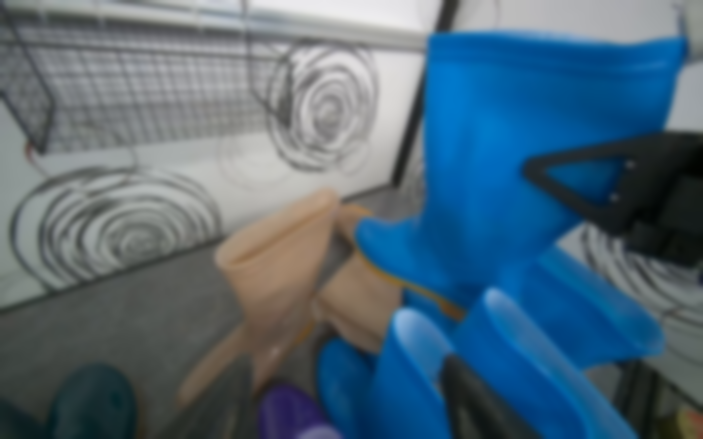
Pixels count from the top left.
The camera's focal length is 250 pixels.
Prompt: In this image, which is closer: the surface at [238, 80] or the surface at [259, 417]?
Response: The surface at [259, 417]

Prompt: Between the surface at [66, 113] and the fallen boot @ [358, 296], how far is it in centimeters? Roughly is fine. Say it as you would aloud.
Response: Fifty-two centimetres

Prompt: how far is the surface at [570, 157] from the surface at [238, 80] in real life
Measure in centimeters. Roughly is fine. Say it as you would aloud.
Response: Fifty-one centimetres

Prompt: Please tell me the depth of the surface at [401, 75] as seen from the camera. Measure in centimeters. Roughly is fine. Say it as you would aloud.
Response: Sixty-nine centimetres

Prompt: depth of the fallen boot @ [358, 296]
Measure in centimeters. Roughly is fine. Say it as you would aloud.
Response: Forty-four centimetres

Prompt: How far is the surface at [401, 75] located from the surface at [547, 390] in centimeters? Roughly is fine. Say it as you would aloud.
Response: Seventy-one centimetres

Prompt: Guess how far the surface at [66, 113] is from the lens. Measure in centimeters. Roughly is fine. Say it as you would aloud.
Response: Thirty-six centimetres

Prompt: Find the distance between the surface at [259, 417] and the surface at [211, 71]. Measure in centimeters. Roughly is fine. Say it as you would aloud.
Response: Fifty-two centimetres

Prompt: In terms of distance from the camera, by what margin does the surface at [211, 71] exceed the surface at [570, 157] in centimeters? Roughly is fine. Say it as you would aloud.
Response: Twenty-four centimetres

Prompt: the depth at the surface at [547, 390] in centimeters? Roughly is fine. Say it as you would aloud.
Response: Nineteen centimetres

